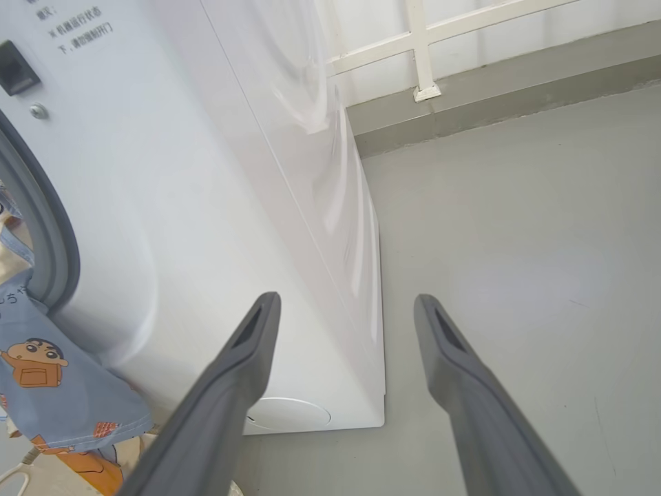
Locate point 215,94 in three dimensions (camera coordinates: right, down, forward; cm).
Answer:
(-5.6, -7.5, 16.2)

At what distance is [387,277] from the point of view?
580mm

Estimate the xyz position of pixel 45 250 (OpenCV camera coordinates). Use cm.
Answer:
(-21.1, 0.2, 24.4)

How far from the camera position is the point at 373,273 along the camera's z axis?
0.504 m

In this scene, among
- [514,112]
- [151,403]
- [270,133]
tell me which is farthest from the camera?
[514,112]

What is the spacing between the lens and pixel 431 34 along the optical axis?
0.792 m

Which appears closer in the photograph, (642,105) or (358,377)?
(358,377)

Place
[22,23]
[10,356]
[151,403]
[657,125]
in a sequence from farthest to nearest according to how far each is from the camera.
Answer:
[657,125], [151,403], [10,356], [22,23]

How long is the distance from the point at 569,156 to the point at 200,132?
74.3 cm

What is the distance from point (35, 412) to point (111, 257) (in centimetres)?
17.6

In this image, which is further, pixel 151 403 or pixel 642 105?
pixel 642 105

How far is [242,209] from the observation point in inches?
7.30

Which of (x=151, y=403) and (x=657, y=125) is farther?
(x=657, y=125)

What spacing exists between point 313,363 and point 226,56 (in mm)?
234

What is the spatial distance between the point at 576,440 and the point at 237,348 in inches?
15.90

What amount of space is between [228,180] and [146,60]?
0.062 m

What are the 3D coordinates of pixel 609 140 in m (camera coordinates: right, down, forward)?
(0.559, -0.215, 0.642)

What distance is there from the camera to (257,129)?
20.0 centimetres

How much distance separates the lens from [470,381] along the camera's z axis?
71 millimetres

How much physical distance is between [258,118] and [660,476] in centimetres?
45.6

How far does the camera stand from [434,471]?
351 mm

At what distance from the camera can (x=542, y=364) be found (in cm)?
39.1

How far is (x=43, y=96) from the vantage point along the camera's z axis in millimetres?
168
